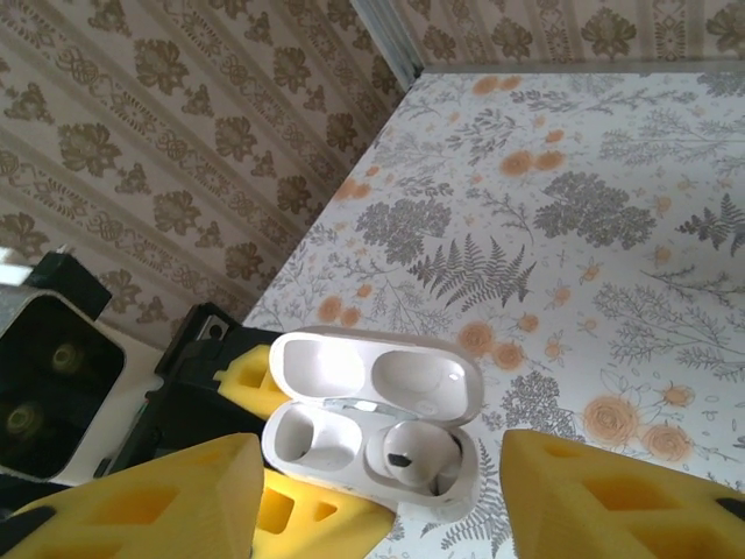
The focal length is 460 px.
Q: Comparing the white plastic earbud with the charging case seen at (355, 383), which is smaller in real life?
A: white plastic earbud
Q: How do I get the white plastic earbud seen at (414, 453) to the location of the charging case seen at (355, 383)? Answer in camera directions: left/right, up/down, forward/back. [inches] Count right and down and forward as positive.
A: -0.6, -0.6, 0.4
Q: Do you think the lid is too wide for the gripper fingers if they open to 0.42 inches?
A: yes
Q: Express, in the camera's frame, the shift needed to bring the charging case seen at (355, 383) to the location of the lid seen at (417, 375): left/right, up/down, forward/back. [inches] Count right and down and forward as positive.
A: 0.6, -0.1, -0.2
